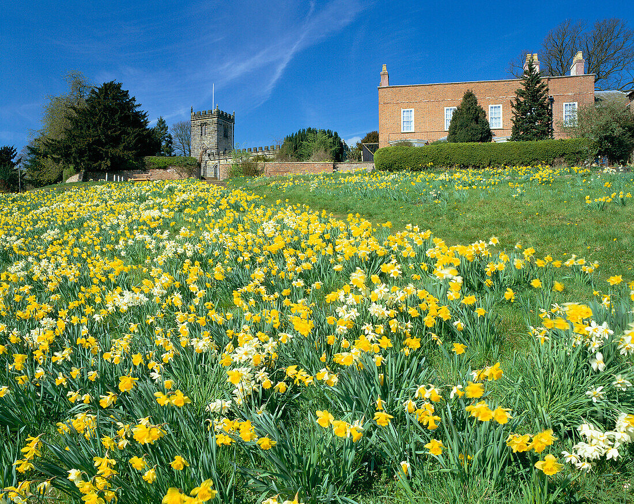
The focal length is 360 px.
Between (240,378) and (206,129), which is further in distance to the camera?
(206,129)

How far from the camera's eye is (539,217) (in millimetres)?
6273

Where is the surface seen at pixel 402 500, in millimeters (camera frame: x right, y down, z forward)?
(373, 1091, 1570)

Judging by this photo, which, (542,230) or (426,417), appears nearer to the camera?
(426,417)

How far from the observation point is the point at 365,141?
4638 cm

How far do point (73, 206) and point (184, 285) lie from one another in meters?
9.07

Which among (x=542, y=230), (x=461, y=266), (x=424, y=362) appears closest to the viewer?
(x=424, y=362)

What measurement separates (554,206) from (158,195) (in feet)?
34.2

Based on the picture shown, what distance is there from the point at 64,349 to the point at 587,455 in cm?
327

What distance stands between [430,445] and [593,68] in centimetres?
4635

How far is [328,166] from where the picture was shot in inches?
1000

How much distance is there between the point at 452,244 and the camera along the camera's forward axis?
5707 millimetres

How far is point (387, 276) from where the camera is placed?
3719mm

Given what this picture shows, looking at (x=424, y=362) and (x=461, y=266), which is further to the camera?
(x=461, y=266)

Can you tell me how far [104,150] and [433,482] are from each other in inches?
1434

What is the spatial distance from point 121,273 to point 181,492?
3.69m

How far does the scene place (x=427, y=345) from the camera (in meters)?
2.52

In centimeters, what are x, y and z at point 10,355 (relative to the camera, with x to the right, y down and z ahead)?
(-242, 82, 283)

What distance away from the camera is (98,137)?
31.1 meters

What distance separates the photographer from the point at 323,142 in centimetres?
3662

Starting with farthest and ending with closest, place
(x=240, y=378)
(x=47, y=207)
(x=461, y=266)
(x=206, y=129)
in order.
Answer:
(x=206, y=129)
(x=47, y=207)
(x=461, y=266)
(x=240, y=378)

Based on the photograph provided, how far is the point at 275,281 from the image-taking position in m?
3.65

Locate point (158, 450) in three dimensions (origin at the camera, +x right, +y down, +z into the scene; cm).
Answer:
(-75, 94, 169)
